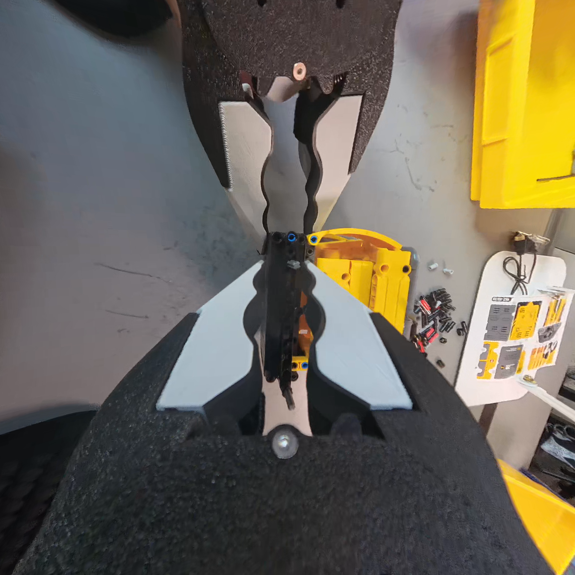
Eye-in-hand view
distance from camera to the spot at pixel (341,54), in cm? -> 10.2cm.
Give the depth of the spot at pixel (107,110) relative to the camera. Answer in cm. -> 17.6cm.
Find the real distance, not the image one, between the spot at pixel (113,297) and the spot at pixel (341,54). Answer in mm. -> 223mm.
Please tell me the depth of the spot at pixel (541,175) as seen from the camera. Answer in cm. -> 30.5cm.
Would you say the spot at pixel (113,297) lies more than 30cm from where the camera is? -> Nope.
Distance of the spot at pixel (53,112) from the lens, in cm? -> 16.8cm.
